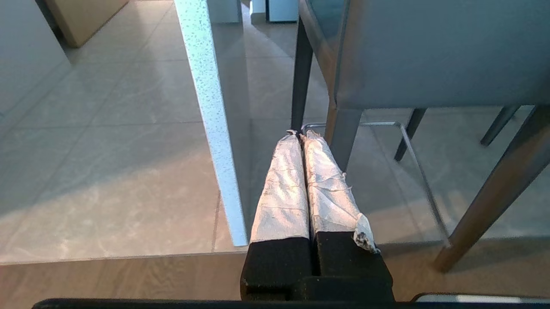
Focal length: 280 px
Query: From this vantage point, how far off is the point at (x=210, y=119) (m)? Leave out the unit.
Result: 0.466
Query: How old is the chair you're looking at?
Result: I can't tell the chair's age from a photo.
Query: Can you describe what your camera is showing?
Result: My black gripper with its worn, silvery-taped fingers is pointing at the legs of a dark chair on a grey tiled floor, with a pale speckled upright edge to the left and a strip of wood-look flooring in front.
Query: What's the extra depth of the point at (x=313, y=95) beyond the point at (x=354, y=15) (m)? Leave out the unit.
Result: 1.031
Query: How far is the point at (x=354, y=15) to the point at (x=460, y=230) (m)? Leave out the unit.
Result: 0.551
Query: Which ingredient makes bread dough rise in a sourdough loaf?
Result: A sourdough starter of wild yeast and bacteria.
